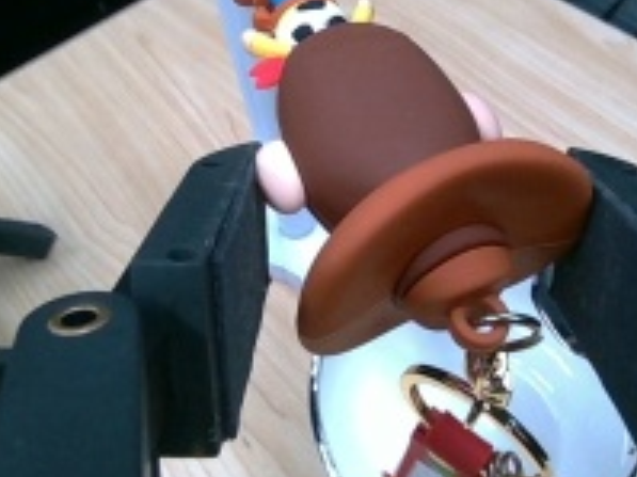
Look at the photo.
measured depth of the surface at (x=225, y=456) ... 0.334 m
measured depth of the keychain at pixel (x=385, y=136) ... 0.094 m
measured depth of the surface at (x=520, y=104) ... 0.427 m
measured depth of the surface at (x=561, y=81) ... 0.432 m
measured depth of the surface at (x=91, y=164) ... 0.451 m
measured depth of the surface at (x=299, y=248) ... 0.375 m
